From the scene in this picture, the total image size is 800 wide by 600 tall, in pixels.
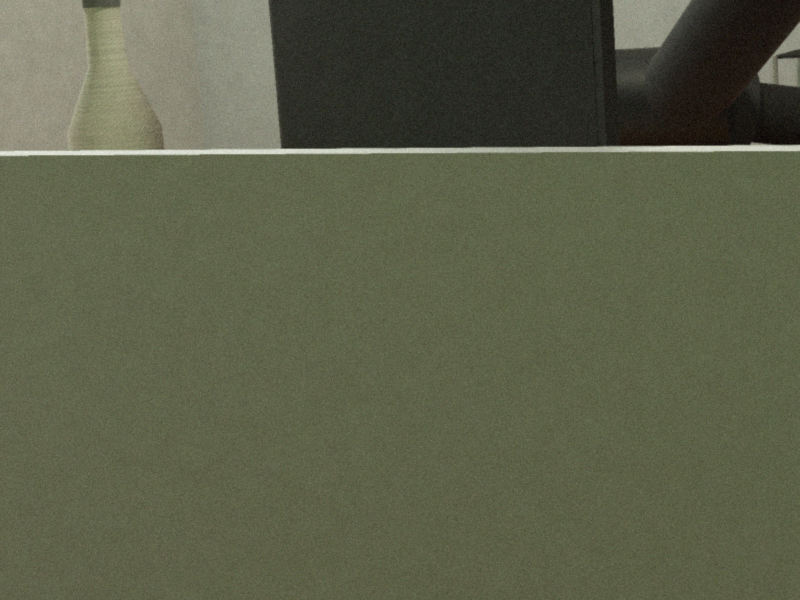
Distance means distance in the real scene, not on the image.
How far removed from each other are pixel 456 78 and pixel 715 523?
39.0cm

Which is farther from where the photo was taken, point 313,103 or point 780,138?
point 780,138

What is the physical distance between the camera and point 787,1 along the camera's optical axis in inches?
50.46

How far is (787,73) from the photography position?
407.1 centimetres

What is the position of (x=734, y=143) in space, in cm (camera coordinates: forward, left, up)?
(153.8, -31.2, 14.6)

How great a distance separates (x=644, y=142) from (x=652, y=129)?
0.017 meters

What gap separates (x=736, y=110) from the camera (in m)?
1.536

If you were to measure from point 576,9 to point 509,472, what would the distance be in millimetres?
253

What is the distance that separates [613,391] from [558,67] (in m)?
0.214

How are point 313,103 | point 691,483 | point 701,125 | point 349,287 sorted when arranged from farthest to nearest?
point 701,125 → point 313,103 → point 349,287 → point 691,483

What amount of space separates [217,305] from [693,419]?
28.2 cm

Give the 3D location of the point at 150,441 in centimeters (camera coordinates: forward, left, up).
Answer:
(96.2, 14.6, -8.3)

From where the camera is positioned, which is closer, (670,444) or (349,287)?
(670,444)

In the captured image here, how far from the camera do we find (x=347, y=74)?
4.126 feet

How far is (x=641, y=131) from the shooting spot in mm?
1539

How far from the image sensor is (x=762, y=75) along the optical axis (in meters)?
4.101

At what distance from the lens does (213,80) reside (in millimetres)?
4867

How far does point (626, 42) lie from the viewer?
424.8 centimetres

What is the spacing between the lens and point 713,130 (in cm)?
151.5

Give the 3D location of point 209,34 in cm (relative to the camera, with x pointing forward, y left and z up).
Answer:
(484.1, 55.9, 77.9)

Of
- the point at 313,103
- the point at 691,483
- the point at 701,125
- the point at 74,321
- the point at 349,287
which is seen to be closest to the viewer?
the point at 691,483

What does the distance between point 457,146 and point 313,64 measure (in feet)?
0.974

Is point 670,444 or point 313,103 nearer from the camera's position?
point 670,444
